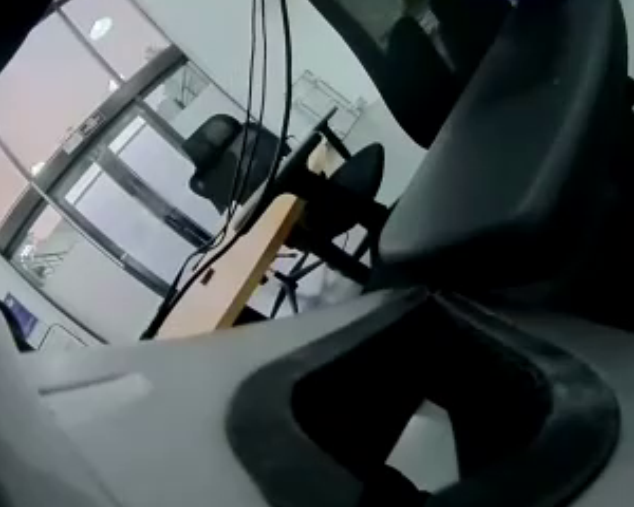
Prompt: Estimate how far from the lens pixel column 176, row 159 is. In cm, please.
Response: It's 430 cm away.

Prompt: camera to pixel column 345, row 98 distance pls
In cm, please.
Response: Around 471 cm.

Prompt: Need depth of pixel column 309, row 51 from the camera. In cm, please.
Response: I'd estimate 444 cm.

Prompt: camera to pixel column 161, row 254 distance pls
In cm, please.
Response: Pixel column 161, row 254 sits about 438 cm away.

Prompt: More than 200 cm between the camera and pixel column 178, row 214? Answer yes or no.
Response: Yes.

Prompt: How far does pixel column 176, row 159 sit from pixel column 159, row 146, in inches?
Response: Best guess: 11 in.

